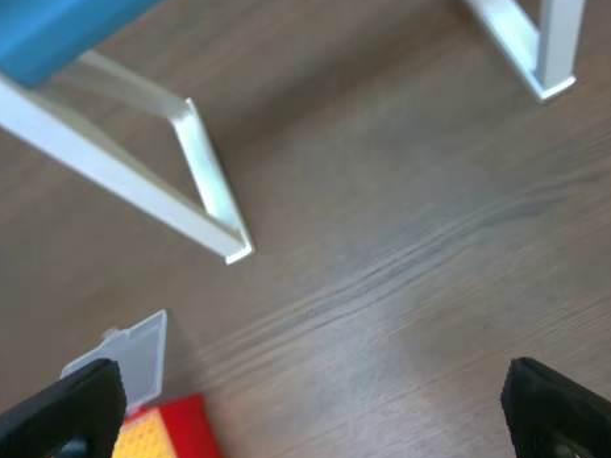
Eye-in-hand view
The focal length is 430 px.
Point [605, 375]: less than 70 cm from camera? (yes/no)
Yes
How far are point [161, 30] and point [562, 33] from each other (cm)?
38.1 cm
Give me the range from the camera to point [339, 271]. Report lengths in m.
0.357 m
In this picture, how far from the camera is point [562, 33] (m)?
0.278 m
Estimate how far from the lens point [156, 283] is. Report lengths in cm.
41.0 cm
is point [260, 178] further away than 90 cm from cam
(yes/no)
No
